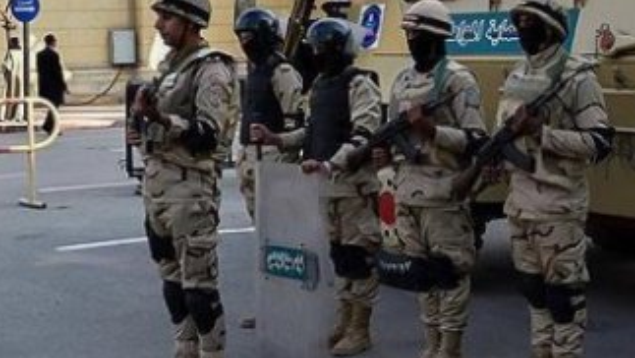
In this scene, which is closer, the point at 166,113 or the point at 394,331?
the point at 166,113

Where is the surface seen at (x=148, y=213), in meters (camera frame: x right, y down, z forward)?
(-0.70, 0.14, 5.55)

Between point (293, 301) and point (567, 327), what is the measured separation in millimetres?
1452

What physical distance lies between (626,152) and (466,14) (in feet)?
4.78

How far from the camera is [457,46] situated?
26.1 feet

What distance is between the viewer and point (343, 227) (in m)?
6.63

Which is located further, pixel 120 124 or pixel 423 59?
pixel 120 124

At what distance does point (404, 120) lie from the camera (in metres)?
5.89

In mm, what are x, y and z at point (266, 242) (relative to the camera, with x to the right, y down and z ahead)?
(-249, 310, 6489)

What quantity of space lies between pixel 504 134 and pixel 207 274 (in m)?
1.35

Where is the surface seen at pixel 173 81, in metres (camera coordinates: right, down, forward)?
(-0.59, -0.40, 5.46)

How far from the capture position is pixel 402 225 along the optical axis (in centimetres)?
616

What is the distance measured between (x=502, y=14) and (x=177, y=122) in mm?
2966

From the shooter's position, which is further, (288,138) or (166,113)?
(288,138)

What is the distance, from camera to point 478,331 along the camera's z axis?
7145 millimetres

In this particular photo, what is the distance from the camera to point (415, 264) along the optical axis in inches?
240

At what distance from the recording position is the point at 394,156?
632 cm

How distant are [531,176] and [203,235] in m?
1.37

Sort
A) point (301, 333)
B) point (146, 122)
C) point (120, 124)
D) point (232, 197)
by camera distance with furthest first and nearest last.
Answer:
point (120, 124), point (232, 197), point (301, 333), point (146, 122)

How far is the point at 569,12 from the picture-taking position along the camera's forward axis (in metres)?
7.19

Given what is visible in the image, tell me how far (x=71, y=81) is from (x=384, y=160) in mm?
25259

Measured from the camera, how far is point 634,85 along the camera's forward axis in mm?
6801

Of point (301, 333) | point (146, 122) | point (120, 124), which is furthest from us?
point (120, 124)
